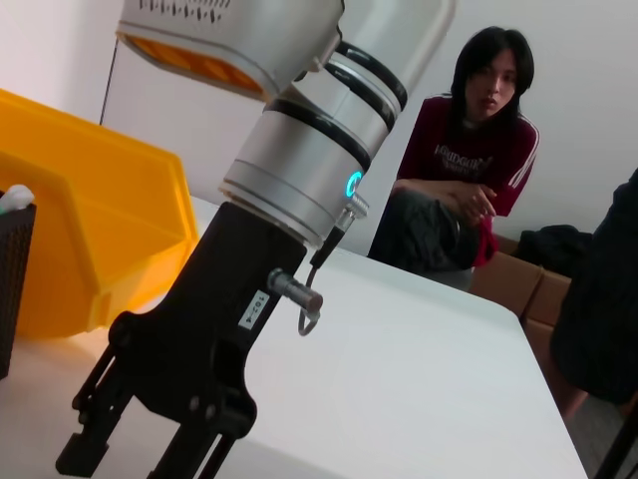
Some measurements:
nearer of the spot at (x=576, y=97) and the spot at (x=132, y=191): spot at (x=132, y=191)
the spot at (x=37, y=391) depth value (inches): 14.1
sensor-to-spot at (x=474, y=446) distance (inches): 17.7
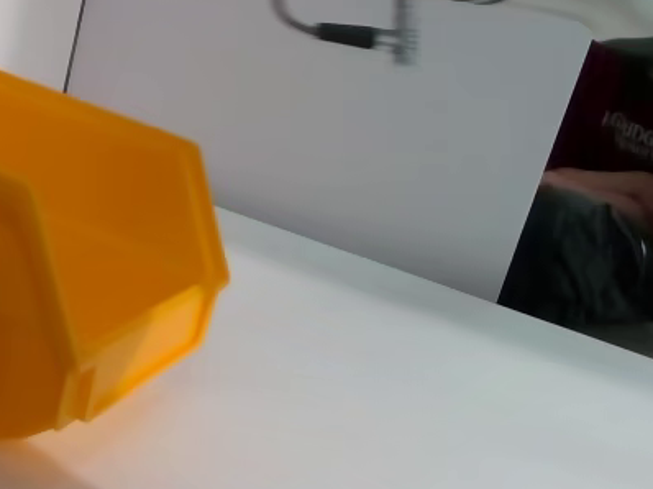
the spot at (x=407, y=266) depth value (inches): 32.7
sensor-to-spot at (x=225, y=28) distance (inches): 31.8
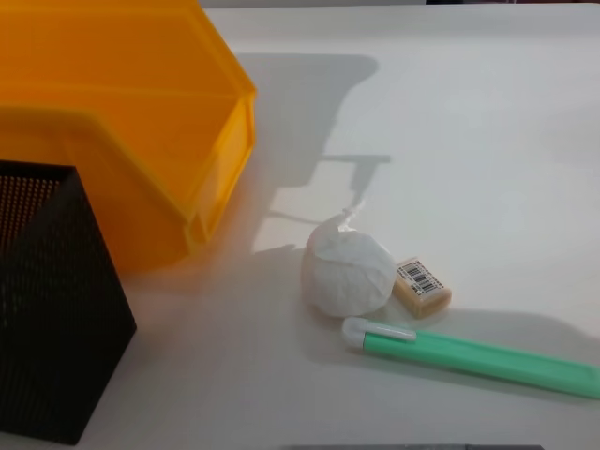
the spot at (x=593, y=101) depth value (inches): 18.5
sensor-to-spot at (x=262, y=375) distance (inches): 11.5
